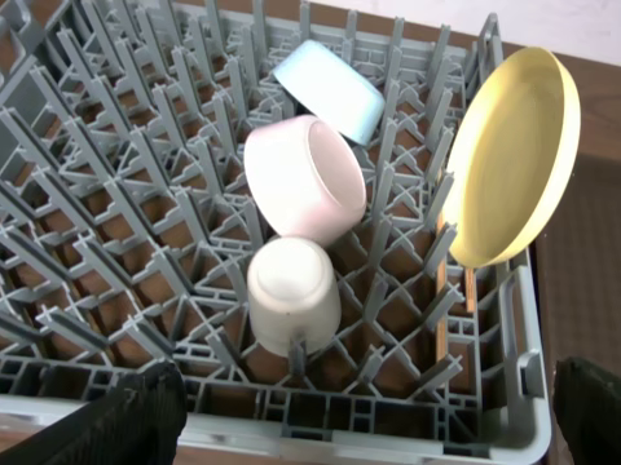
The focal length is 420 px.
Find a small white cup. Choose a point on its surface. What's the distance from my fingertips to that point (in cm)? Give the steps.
Where the fingertips would meet: at (361, 381), depth ≈ 9.5 cm
Small white cup: at (291, 283), depth ≈ 27.9 cm
Forward = object depth − fingertip depth = 27.9 − 9.5 = 18.4 cm
Right of the fingertips ≈ -4.8 cm
Down from the fingertips ≈ 0.0 cm
Distance = √(forward² + right² + down²) = √(18.4² + (-4.8)² + 0.0²) = 19.0 cm
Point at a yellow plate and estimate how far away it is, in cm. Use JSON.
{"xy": [515, 142], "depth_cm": 36.6}
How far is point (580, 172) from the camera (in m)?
0.505
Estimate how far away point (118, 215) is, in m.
0.406
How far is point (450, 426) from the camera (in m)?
0.340
